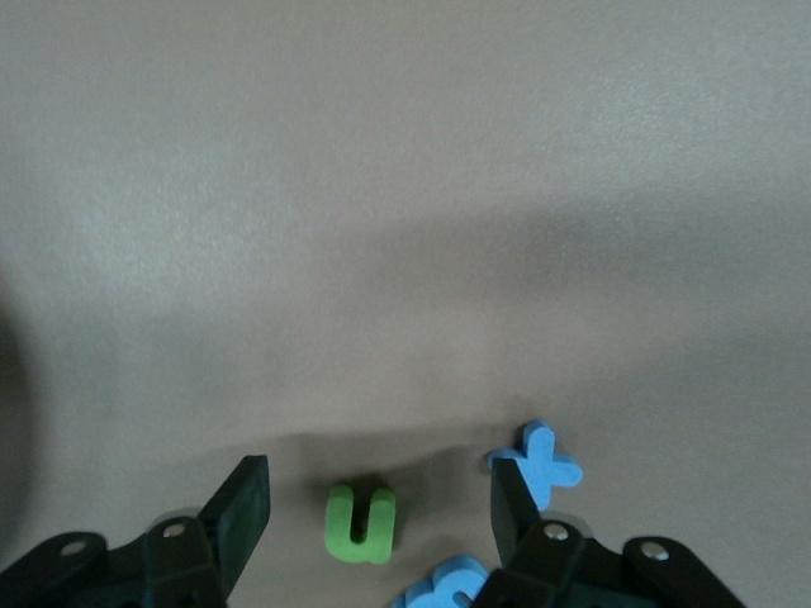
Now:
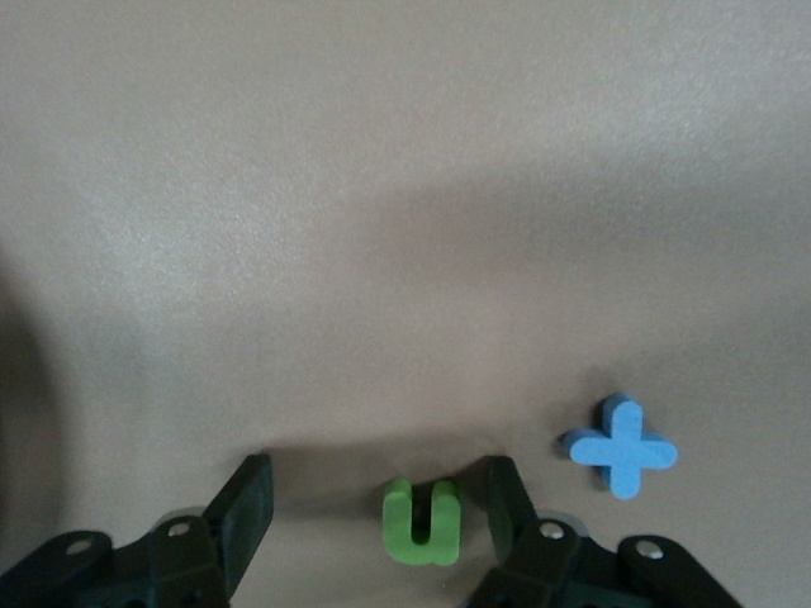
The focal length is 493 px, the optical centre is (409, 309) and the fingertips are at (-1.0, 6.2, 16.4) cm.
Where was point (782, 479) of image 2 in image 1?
[669, 500]
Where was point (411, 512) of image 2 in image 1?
[351, 514]
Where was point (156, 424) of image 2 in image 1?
[124, 425]
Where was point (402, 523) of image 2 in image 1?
[343, 524]
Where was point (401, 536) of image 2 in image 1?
[341, 536]
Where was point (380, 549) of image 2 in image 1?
[322, 547]
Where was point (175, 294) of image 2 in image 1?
[152, 309]
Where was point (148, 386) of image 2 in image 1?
[120, 390]
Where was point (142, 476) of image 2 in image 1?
[107, 472]
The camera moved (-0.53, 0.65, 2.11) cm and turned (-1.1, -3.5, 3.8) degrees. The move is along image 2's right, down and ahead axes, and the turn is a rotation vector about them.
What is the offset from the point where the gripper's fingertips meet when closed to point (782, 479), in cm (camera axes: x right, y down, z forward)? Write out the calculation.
In image 1: (669, 500)
Lens distortion: small
Without the rotation = (669, 500) rotated by (1.1, 3.5, -3.8) degrees = (719, 477)
Disparity in x = 719 - 782 = -63 px
Pixels from centre = 719 - 409 = 310 px
Depth = (focal length * move right - pixels from centre * move ahead) / disparity = (493 * (-0.53) - 310 * 2.11) / (-63) = (-261.29 - 654.1) / (-63) = -915.39 / (-63) = 14.5 cm
Right of the camera: about 11.1 cm
Down from the camera: about 5.1 cm
From the fingertips = (right, down, depth) - fingertips = (11.1, 5.1, 14.5) - (-1.0, 6.2, 16.4) = (12.1, -1.1, -1.9) cm
Between the fingers? no
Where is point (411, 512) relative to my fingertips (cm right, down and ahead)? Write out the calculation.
In image 1: (351, 514)
Lens distortion: small
Without the rotation = (351, 514) rotated by (1.1, 3.5, -3.8) degrees = (395, 504)
Disparity in x = 395 - 411 = -16 px
Pixels from centre = 395 - 409 = -14 px
Depth = (focal length * move right - pixels from centre * move ahead) / disparity = (493 * (-0.53) - (-14) * 2.11) / (-16) = (-261.29 - (-29.54)) / (-16) = -231.75 / (-16) = 14.5 cm
Right of the camera = (x - centre x) * depth / focal length = (411 - 409) * 14.5 / 493 = 0.1 cm
Down from the camera = (y - centre y) * depth / focal length = (512 - 309) * 14.5 / 493 = 6.0 cm
From the fingertips = (right, down, depth) - fingertips = (0.1, 6.0, 14.5) - (-1.0, 6.2, 16.4) = (1.1, -0.2, -1.9) cm
Between the fingers? yes
